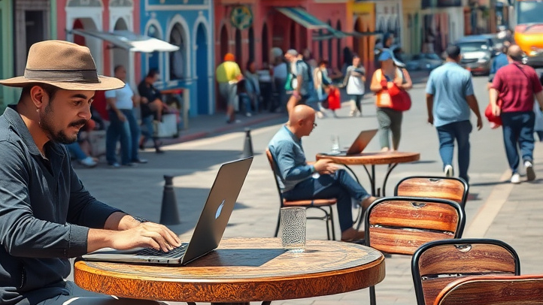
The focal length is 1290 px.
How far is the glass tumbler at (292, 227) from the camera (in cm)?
529.3
